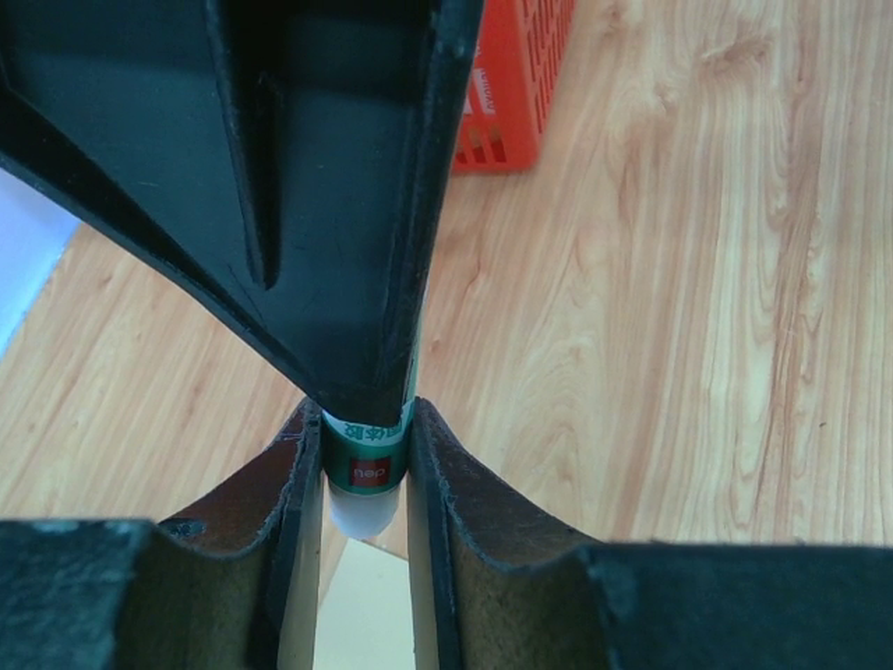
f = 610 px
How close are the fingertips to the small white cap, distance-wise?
2.5 centimeters away.
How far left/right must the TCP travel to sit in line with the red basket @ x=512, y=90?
Just about 8.5 centimeters right.
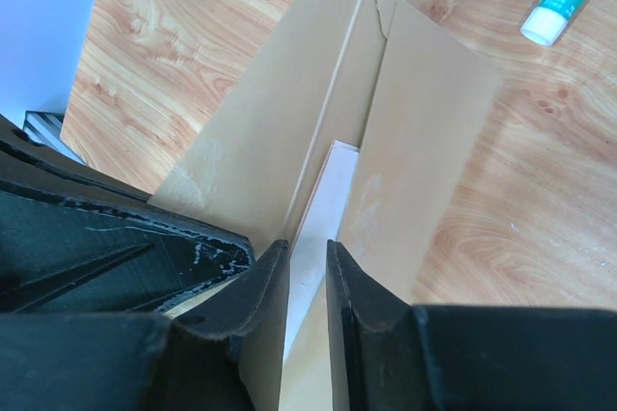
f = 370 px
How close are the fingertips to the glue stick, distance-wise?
19.2 centimeters away.
